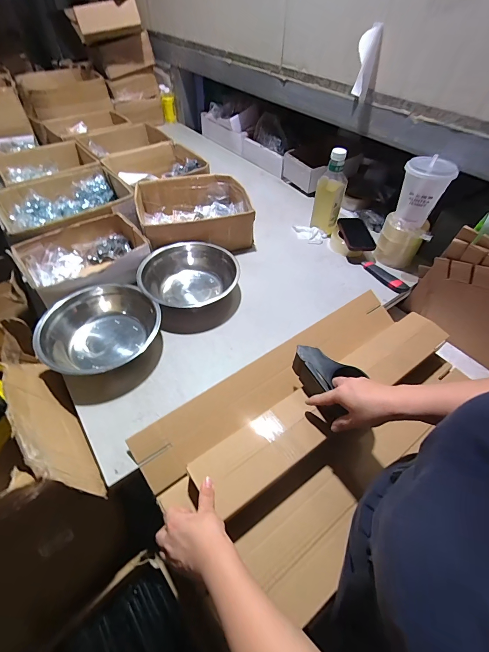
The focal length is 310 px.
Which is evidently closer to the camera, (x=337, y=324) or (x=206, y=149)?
(x=337, y=324)

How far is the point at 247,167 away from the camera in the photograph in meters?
1.439

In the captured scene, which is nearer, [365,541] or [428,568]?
[428,568]

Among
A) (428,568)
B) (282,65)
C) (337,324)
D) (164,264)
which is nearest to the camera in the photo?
(428,568)

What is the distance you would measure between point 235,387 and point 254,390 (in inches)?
1.66

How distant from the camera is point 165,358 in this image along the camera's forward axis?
693 mm

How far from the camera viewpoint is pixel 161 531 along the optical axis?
0.456 metres

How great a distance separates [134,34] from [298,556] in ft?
6.899

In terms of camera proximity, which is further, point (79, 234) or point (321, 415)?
point (79, 234)

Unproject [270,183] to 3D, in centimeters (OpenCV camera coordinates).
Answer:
(11.3, -60.9, 132.4)

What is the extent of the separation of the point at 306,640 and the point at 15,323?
942mm

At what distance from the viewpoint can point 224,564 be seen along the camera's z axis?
368 millimetres

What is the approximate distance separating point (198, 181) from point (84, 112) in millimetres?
844

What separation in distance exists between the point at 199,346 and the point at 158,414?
17.6 cm

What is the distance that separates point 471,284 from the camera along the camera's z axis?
2.394ft

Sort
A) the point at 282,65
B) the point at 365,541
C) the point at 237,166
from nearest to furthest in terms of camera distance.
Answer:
1. the point at 365,541
2. the point at 282,65
3. the point at 237,166

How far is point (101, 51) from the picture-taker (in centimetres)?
154.2

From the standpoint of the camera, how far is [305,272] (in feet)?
2.988

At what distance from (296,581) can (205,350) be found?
44.1 cm

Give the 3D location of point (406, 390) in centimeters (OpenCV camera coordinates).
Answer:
(23.7, 9.4, 45.5)

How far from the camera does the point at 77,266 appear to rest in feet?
2.919

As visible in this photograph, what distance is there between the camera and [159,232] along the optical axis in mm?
844

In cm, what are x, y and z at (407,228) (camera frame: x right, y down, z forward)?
(43.9, -26.4, 83.7)
